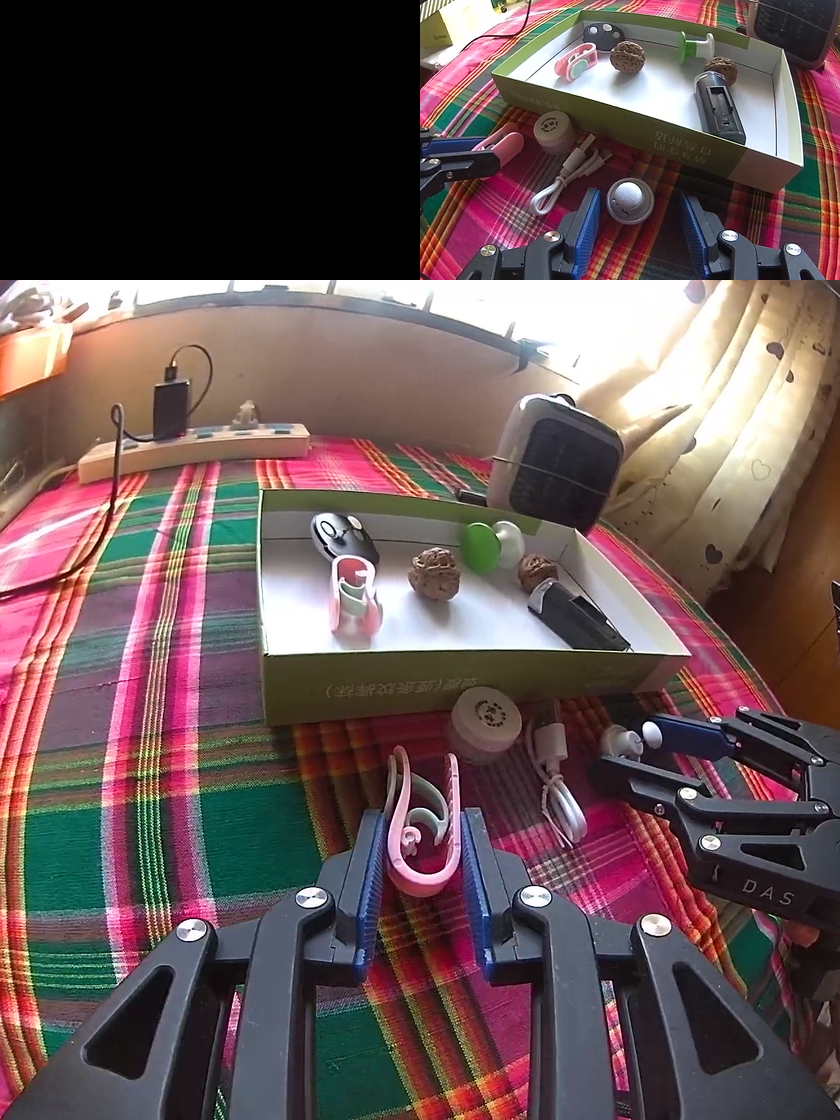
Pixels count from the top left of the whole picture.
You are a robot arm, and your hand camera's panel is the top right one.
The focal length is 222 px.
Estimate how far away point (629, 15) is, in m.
0.221
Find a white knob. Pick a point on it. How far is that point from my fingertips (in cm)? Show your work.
Where the fingertips would meet: pixel (639, 199), depth ≈ 12.9 cm
White knob: pixel (630, 201), depth ≈ 10.1 cm
Ahead = object depth - fingertip depth = 10.1 - 12.9 = -2.8 cm
Right of the fingertips ≈ -0.5 cm
Down from the fingertips ≈ -0.7 cm
Straight-line distance = √(ahead² + right² + down²) = √((-2.8)² + (-0.5)² + (-0.7)²) = 2.9 cm
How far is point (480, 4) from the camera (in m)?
0.354
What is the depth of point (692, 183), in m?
0.133
